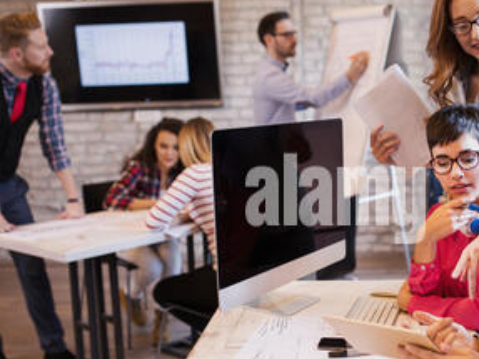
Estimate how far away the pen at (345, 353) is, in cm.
137.4
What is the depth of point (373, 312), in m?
1.667
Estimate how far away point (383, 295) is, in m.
1.803
